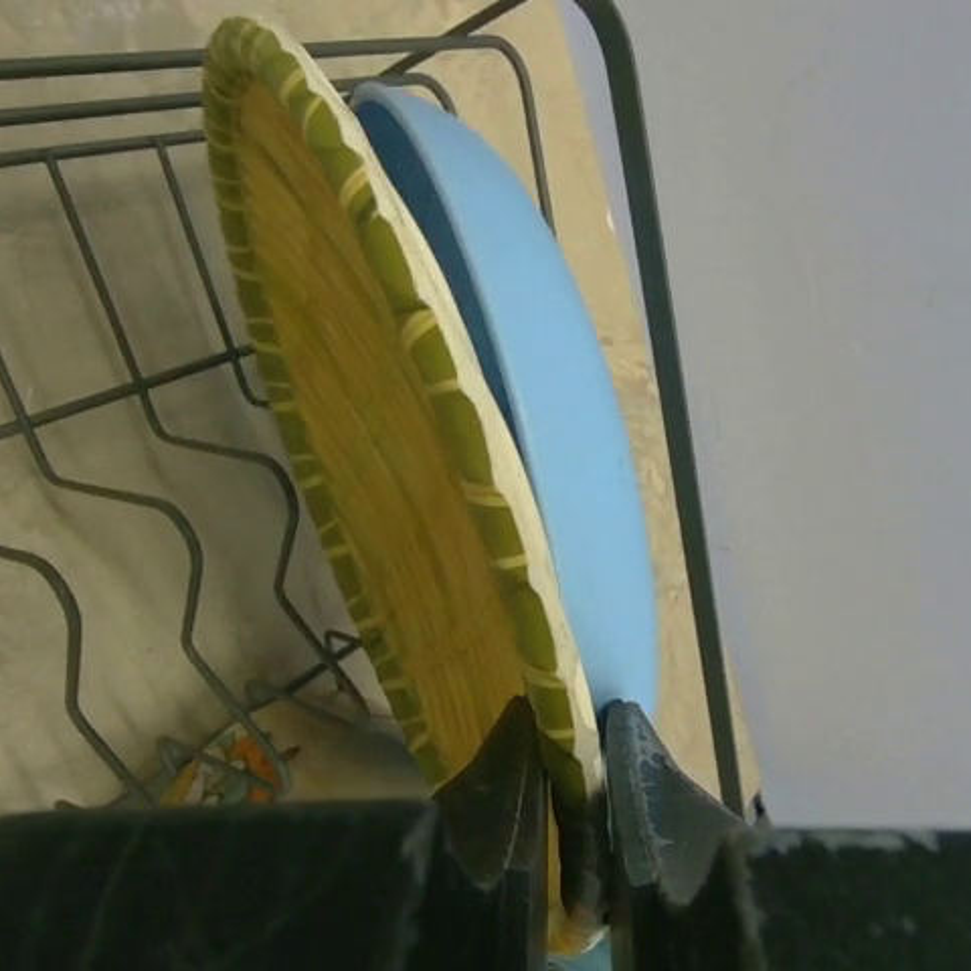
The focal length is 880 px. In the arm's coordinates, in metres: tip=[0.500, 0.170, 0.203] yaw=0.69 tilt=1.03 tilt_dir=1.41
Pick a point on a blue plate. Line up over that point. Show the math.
Blue plate: pixel (470, 203)
Where the gripper would land: (97, 570)
Offset right in the picture: about -0.005 m (measured in the arm's xy plane; from this camera angle, the point appears right of the landing spot)
Offset up in the picture: about 0.083 m
Picture right, in the arm's axes = (cos(yaw), sin(yaw)) = (cos(0.69), sin(0.69)) = (0.771, 0.637)
Picture up, in the arm's axes = (-sin(yaw), cos(yaw)) = (-0.637, 0.771)
Move = offset right * picture right + offset up * picture up = -0.005 * (0.771, 0.637) + 0.083 * (-0.637, 0.771) = (-0.057, 0.061) m
Target = tip + move = (0.500, 0.170) + (-0.057, 0.061) = (0.443, 0.231) m
Distance to move = sqrt((-0.057)^2 + 0.061^2) = 0.083 m
Lined up before the move (within 0.02 m)? 0.083 >= 0.02, so no
